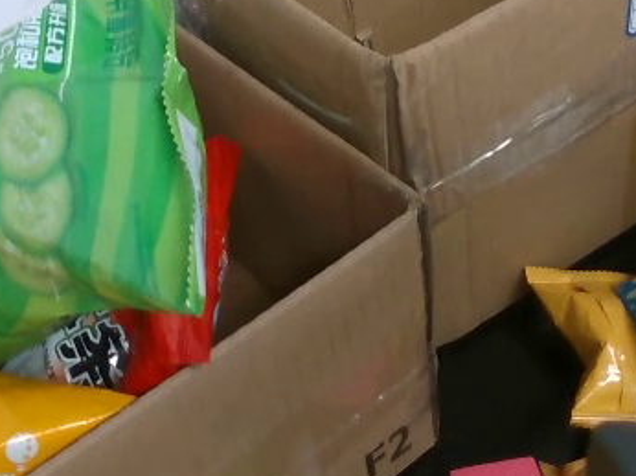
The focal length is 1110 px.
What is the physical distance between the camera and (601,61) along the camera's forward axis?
1.558ft

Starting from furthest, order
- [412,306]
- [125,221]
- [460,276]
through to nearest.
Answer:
[460,276], [412,306], [125,221]

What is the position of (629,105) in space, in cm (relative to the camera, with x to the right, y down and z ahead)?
(13.9, -6.0, 51.4)

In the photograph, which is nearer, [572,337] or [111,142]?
[111,142]

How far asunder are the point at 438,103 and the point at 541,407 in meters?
0.170

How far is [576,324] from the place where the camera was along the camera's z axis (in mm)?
525

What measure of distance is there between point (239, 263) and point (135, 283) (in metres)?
0.262

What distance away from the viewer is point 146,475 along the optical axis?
0.373 metres

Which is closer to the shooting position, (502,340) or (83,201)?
(83,201)

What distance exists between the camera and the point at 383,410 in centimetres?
46.4

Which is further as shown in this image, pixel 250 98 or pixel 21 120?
pixel 250 98

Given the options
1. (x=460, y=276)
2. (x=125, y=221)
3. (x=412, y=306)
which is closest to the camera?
(x=125, y=221)

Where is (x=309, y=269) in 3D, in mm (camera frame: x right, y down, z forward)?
(-4, 14, 512)

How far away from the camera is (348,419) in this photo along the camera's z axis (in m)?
0.447

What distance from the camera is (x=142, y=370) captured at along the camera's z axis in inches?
15.03

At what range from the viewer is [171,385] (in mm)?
363

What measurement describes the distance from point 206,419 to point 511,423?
19.1cm

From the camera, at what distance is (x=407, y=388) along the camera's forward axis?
1.534 ft

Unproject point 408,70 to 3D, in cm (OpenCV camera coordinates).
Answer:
(3.4, -6.2, 41.7)

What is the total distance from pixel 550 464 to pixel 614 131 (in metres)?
0.153

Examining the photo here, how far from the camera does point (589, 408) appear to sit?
49.9 cm

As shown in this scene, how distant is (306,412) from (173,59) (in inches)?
6.17

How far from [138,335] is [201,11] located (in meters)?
0.193
